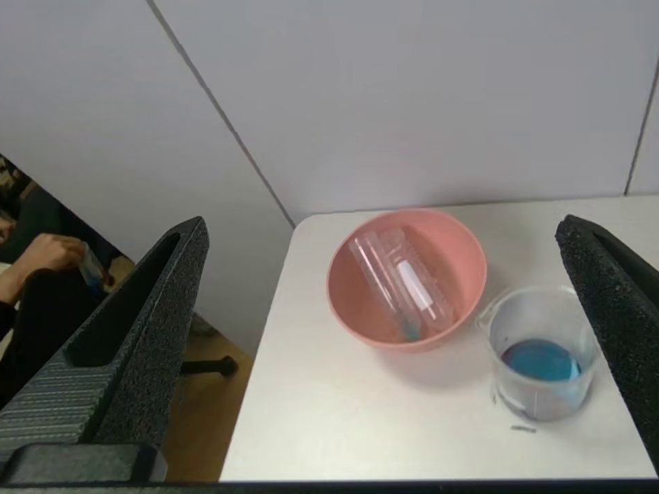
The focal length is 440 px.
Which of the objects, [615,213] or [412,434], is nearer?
[412,434]

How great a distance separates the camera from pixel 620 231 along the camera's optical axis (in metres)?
0.439

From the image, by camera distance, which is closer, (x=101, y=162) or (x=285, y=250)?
(x=101, y=162)

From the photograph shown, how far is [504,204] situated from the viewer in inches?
19.84

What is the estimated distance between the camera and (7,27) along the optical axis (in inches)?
17.15

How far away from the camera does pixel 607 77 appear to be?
358mm

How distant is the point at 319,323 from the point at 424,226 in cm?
16.2

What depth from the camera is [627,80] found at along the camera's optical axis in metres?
0.356

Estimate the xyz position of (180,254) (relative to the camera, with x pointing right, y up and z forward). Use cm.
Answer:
(-3.4, -0.2, 10.3)

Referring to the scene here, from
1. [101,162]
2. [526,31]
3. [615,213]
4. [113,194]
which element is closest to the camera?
[526,31]

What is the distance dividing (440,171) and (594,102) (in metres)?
0.161

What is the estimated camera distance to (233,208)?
62.7cm

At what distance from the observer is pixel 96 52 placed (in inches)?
17.26

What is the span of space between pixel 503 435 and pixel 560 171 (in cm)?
27.0

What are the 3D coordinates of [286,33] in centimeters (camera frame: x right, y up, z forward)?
(-3.7, 18.5, 38.2)

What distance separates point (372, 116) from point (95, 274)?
2.665 feet

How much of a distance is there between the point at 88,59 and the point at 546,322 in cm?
50.3

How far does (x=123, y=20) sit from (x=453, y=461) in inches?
19.18

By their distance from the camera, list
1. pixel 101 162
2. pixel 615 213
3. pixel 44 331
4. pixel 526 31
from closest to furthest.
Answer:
pixel 526 31
pixel 615 213
pixel 101 162
pixel 44 331

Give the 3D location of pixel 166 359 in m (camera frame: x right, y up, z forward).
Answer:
(-0.034, -0.023, 0.093)

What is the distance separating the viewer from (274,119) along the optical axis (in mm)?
469

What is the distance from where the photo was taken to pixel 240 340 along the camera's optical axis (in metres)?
1.179
